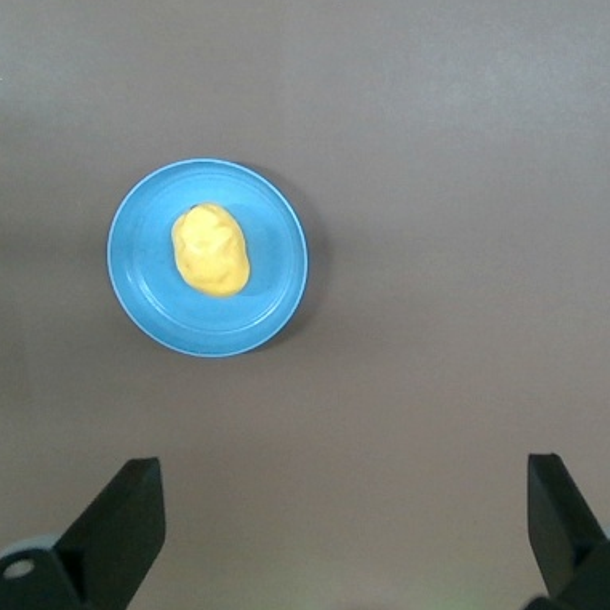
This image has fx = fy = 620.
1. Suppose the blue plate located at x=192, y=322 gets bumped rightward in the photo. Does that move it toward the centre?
Yes
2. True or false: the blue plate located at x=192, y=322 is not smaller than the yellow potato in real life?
True
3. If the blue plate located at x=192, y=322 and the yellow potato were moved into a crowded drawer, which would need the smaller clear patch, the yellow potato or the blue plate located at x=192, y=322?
The yellow potato
